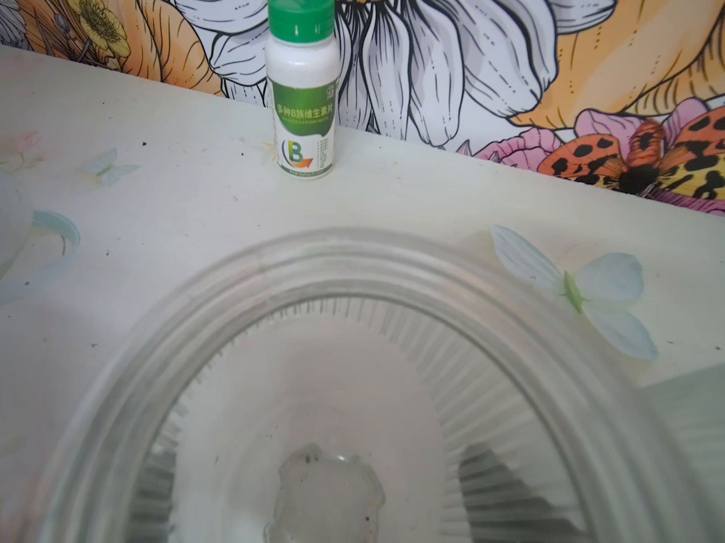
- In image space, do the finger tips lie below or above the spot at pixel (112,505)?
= above
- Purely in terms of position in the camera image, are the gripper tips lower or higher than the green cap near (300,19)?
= lower
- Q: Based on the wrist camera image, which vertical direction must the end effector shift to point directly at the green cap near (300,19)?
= up
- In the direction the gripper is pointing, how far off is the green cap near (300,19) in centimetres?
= 15.6
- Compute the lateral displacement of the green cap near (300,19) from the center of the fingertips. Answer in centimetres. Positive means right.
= -1.5
